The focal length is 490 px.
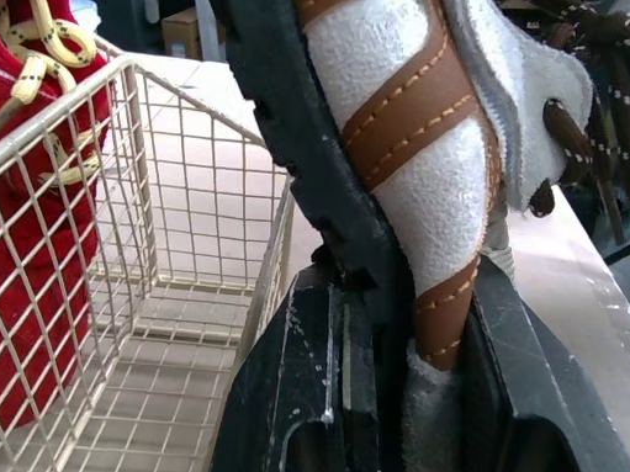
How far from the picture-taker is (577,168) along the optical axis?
80 mm

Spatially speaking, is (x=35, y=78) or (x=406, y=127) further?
(x=35, y=78)

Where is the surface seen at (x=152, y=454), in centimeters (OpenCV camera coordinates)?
(-6.7, 9.1, 20.4)

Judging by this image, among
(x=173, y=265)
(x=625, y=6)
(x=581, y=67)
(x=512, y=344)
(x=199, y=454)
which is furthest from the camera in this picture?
(x=173, y=265)

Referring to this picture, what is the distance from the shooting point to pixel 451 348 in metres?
0.064

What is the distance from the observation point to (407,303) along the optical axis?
6.9 centimetres

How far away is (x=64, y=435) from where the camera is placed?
209mm

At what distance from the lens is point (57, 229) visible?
0.169 metres

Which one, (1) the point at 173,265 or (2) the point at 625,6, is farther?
(1) the point at 173,265

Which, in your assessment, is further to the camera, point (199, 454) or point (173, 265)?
point (173, 265)

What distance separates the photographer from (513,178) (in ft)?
0.236

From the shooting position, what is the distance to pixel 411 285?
6.8cm

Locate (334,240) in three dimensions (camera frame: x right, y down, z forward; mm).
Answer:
(3, 1, 71)

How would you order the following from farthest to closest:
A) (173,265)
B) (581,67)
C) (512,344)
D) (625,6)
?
(173,265)
(625,6)
(581,67)
(512,344)

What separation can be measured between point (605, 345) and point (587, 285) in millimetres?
58

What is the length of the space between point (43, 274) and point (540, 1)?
170 mm

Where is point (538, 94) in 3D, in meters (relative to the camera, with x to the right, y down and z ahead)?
(0.038, -0.024, 0.078)

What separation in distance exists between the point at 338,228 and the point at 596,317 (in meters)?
0.293

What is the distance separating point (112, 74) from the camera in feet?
0.567

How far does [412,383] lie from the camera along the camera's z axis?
0.067 meters

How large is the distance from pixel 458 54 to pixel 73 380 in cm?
22.7

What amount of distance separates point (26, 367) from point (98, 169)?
0.075m

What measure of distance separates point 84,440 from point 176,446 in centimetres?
3.8
